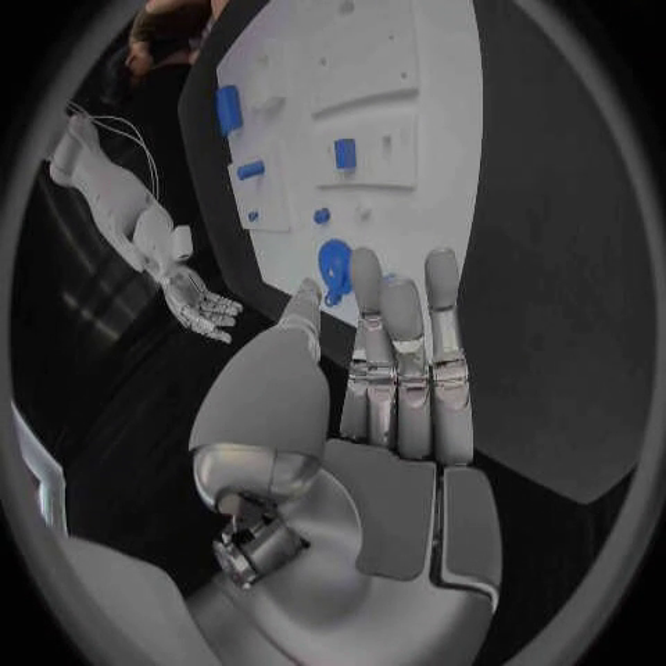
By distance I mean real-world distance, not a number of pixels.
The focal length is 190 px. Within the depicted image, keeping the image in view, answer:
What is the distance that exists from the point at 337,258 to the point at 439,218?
0.118m

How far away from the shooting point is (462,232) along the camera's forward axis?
0.129 metres

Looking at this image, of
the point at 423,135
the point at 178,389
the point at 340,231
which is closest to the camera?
the point at 423,135

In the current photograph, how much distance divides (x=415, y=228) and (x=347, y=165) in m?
0.077

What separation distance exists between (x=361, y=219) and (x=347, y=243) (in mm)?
33

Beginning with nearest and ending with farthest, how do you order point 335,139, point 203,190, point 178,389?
point 335,139 < point 203,190 < point 178,389

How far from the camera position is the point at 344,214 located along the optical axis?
19.5 centimetres

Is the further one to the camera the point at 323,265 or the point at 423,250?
the point at 323,265

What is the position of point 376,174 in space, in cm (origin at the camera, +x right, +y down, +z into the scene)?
(3.7, -11.2, 14.3)

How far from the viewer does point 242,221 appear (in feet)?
1.020

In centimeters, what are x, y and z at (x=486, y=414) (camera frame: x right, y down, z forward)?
(20.5, 9.1, 19.6)

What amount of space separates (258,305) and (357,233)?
38.0 centimetres

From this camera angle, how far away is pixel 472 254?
0.444 feet

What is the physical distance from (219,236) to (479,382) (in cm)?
63.3

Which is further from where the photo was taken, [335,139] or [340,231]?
[340,231]

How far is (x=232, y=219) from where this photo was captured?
361 millimetres

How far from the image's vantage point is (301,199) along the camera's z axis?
0.721ft

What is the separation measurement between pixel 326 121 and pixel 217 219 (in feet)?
1.367

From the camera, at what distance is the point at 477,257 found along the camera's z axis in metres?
0.133

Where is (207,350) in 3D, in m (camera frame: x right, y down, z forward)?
(-0.688, 0.082, 0.866)

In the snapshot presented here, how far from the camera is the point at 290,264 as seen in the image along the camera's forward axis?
11.97 inches

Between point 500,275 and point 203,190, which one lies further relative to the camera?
point 203,190

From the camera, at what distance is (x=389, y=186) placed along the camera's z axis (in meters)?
0.150
